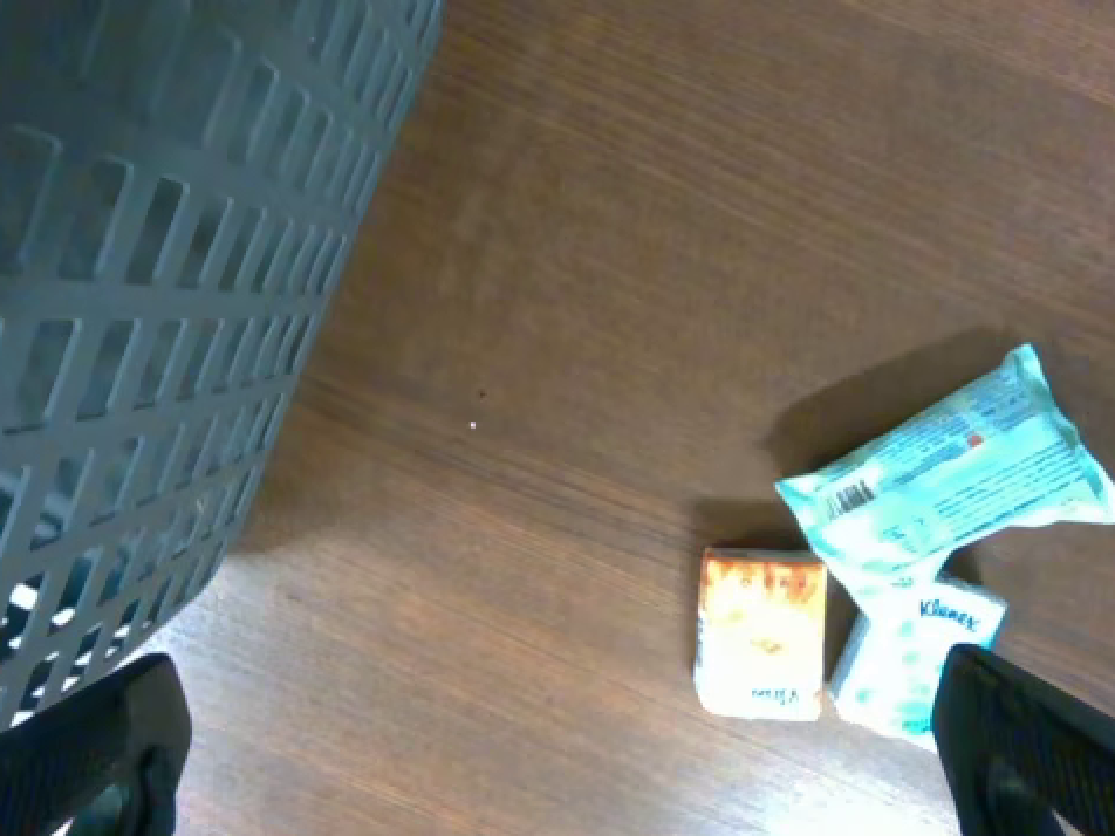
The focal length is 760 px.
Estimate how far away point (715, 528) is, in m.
0.369
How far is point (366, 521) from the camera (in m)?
0.386
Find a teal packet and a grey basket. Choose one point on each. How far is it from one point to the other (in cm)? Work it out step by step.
Teal packet: pixel (982, 467), depth ≈ 32.0 cm
Grey basket: pixel (99, 165), depth ≈ 16.3 cm
Offset across the image ≈ 28.6 cm
Depth offset = 32.0 − 16.3 = 15.7 cm
Total distance = √(offset across the image² + depth offset²) = √(28.6² + 15.7²) = 32.6 cm
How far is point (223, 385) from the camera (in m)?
0.281
